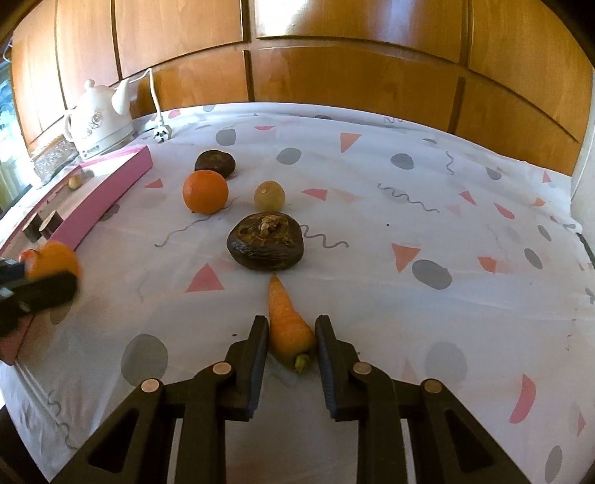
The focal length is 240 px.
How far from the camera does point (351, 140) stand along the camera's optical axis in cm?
26.5

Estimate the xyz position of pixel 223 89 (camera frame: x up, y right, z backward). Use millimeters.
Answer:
(313, -146, -396)

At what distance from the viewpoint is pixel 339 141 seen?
0.269 metres

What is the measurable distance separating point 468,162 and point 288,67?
1.095 feet

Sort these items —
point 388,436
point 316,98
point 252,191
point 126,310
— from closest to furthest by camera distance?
point 388,436, point 126,310, point 252,191, point 316,98

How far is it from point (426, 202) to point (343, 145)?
120mm

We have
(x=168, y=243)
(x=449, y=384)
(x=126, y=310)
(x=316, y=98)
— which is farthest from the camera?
(x=316, y=98)

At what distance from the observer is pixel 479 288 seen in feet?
0.446

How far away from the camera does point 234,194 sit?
0.214 metres

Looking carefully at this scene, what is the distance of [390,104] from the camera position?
0.351m

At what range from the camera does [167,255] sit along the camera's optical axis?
0.509 feet

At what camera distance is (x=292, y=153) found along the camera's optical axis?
0.272 m

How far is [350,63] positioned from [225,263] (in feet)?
1.282

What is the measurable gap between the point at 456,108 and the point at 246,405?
0.491 m

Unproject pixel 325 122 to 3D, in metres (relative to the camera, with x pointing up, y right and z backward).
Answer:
(0.190, 0.045, -0.346)

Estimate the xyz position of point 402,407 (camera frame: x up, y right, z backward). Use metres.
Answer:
(-0.054, 0.036, -0.059)

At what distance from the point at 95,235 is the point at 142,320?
0.425ft

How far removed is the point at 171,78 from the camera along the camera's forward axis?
38.5cm

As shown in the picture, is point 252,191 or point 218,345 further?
point 252,191

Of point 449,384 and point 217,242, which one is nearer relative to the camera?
point 449,384

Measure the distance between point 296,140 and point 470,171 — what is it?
22.8 centimetres

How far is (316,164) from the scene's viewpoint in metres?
0.255

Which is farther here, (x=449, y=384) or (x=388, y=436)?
(x=449, y=384)
